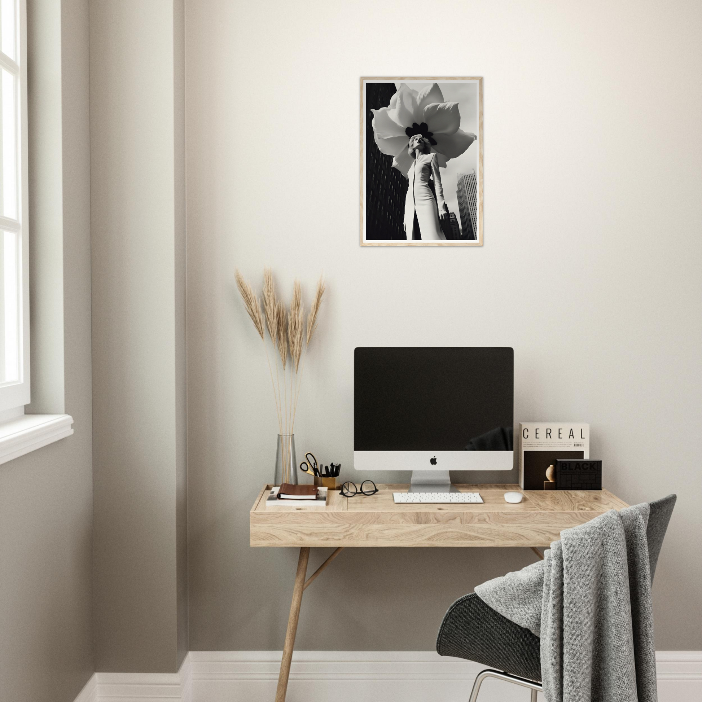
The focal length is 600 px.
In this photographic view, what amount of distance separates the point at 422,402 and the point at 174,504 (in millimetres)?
923

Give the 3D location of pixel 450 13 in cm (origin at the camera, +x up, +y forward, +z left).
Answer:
(124, 220, -36)

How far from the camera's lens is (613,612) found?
134 centimetres

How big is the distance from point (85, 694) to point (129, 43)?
221cm

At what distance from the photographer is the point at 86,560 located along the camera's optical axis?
79.7 inches

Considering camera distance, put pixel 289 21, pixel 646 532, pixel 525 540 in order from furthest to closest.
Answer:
pixel 289 21 > pixel 525 540 > pixel 646 532

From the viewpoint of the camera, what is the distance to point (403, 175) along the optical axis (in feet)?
7.27

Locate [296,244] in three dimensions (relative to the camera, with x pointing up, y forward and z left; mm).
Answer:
(393, 2221, 201)

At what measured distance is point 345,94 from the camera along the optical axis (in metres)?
2.21

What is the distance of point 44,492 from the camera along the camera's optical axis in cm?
173

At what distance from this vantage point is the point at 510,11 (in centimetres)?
220

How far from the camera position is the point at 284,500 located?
6.37ft

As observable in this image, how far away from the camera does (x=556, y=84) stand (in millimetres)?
2203

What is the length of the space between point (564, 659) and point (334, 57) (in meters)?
2.03

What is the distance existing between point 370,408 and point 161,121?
121 centimetres

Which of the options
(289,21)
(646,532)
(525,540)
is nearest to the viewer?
(646,532)

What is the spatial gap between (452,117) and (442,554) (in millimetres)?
1622

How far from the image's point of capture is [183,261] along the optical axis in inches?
86.7

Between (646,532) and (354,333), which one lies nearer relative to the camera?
(646,532)

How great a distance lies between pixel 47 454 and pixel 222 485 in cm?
67

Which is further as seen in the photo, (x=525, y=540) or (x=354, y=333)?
(x=354, y=333)

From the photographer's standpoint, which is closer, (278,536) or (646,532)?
(646,532)

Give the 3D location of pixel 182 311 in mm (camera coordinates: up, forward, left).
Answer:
(142, 2182, 613)
